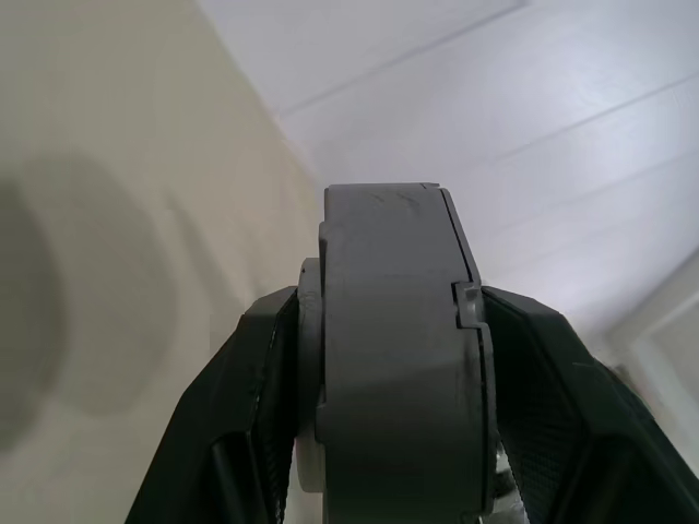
How far is the point at (135, 211) from me, looking through this camera? No need to be exact. -> 8 inches.
How far is the point at (526, 340) from me, looking through this camera? No need to be exact. -> 3 inches.
How far is the point at (317, 104) from me, looking through this camera? No need to be exact. -> 24 inches.
How far is the point at (406, 342) from me, looking through this camera? No need to be exact. -> 3 inches.
How far is the point at (315, 107) from me, looking through this camera? No need to be exact. -> 24 inches.
How far is the point at (418, 43) from me, looking through this camera? No need to be exact. -> 22 inches.
Measure the point at (315, 107) to the point at (135, 211), straight line. No need to be exact. -> 18 inches.
Report the point-to-point distance between the point at (418, 43) and the point at (526, 340). No need to be exact. -> 22 inches.
